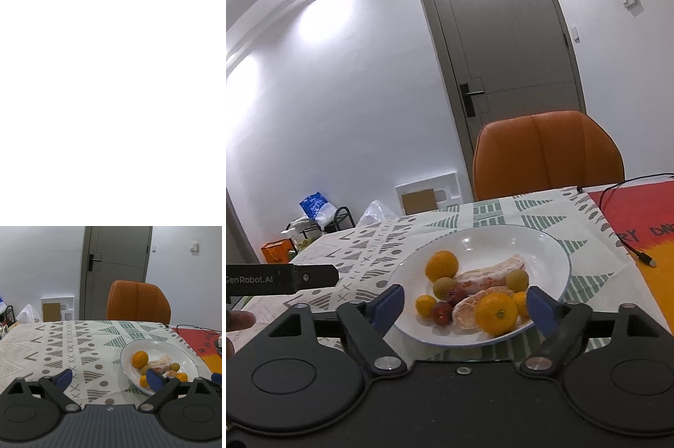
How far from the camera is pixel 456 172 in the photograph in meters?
1.779

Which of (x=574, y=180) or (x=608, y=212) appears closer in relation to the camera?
(x=608, y=212)

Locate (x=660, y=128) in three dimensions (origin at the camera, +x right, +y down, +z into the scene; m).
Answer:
(0.835, -0.389, 0.715)

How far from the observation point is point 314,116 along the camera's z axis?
1.731m

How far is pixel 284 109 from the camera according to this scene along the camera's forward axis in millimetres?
1719

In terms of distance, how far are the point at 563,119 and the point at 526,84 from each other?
0.944m

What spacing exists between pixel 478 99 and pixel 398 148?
658mm

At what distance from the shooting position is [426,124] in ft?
5.517

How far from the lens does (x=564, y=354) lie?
57 mm

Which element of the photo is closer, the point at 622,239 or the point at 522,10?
the point at 622,239

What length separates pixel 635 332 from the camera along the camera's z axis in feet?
0.221

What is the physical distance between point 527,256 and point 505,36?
5.487ft

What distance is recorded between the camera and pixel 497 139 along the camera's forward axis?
751 mm

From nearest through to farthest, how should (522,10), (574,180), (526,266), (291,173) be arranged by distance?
(526,266)
(574,180)
(522,10)
(291,173)

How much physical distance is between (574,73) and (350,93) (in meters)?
1.588

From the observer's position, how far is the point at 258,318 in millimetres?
352

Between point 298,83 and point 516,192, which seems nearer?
point 516,192

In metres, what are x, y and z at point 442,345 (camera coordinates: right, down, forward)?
(-0.007, 0.099, 0.195)

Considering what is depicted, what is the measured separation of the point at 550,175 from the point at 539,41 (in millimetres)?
1220

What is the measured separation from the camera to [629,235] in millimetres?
317

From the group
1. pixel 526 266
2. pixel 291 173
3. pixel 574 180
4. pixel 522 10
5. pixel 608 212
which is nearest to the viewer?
pixel 526 266

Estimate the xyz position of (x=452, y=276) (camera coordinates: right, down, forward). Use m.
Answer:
(0.003, 0.065, 0.314)

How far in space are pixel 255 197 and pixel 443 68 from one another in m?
2.230
